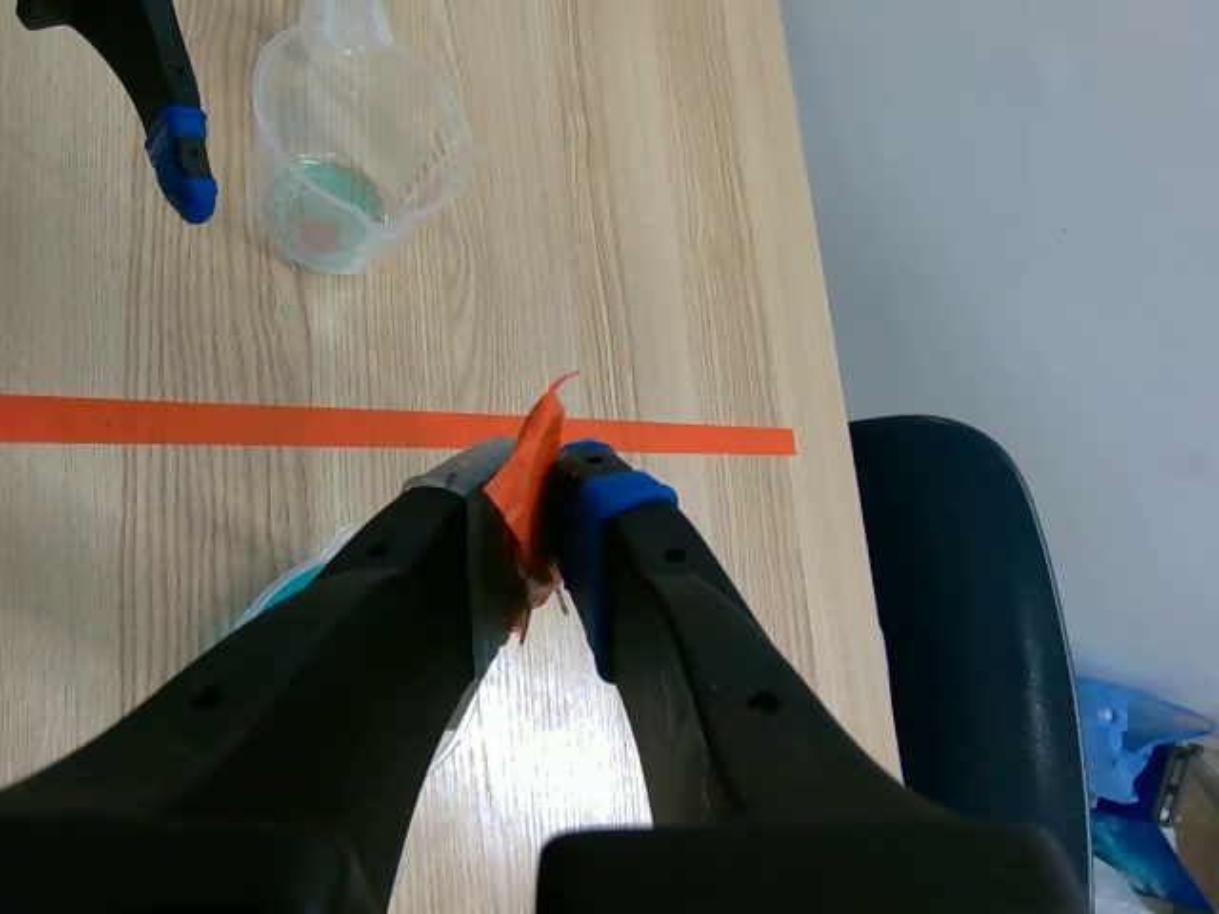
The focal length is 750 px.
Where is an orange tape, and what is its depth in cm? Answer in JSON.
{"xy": [31, 419], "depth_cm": 30.9}
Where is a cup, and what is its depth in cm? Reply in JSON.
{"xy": [362, 132], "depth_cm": 41.4}
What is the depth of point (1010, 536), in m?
0.565
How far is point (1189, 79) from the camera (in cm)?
73.6
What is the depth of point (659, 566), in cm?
8.8
